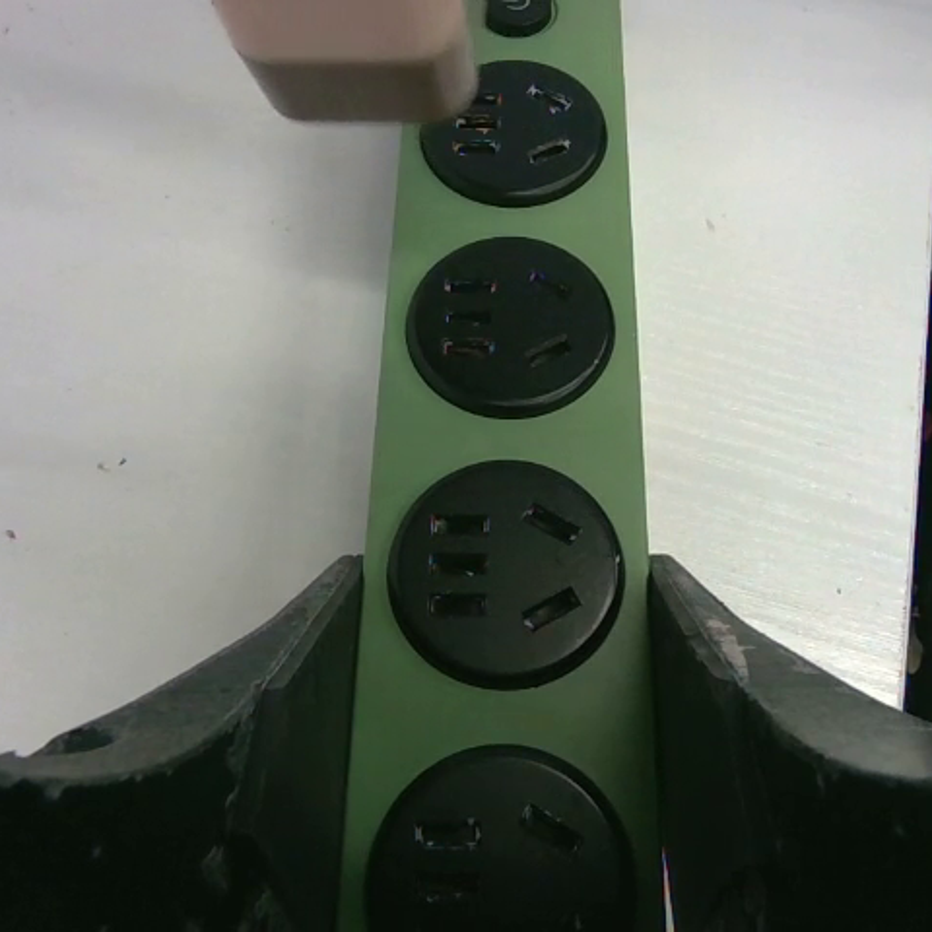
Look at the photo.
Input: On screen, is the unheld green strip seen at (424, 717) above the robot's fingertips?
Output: No.
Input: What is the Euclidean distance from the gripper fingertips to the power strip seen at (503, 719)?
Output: Around 32 mm to the power strip seen at (503, 719).
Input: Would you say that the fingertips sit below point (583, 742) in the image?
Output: No.
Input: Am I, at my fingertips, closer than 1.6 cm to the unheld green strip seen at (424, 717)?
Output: no
